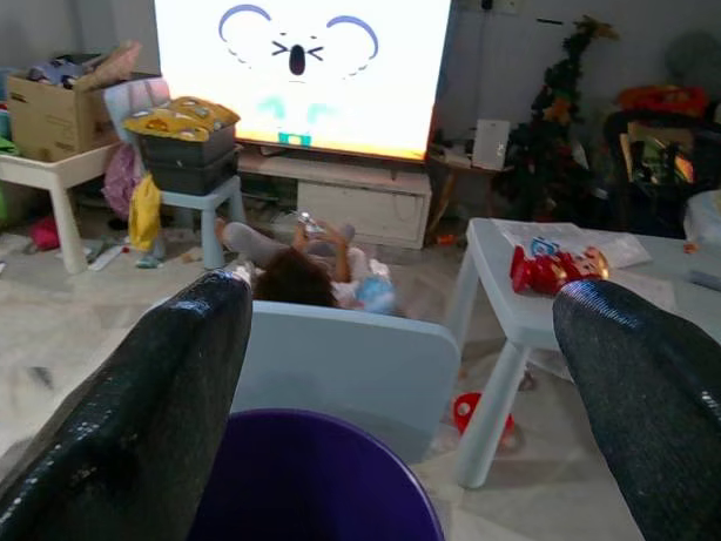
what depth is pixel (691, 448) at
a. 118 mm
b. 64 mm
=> b.
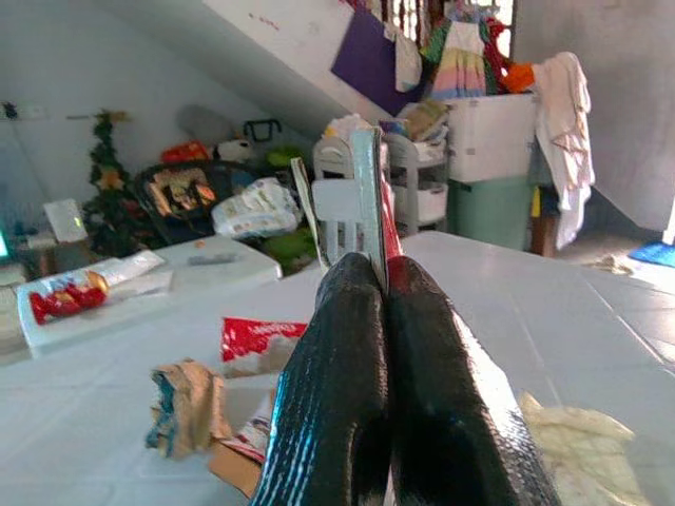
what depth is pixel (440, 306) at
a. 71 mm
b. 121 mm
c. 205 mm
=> a.
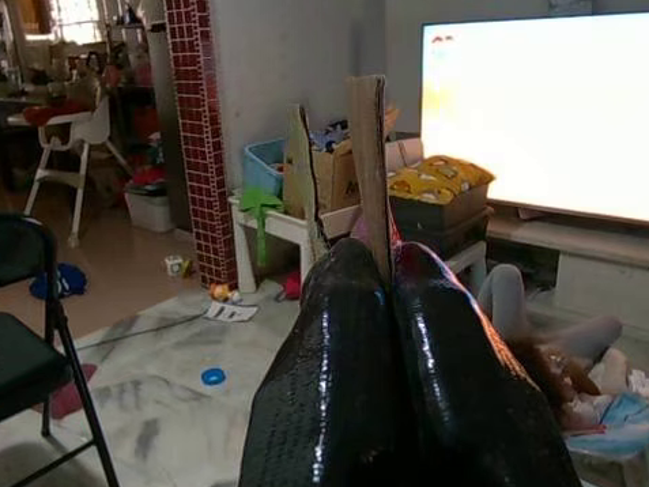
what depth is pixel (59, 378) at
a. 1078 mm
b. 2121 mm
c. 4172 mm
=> a.
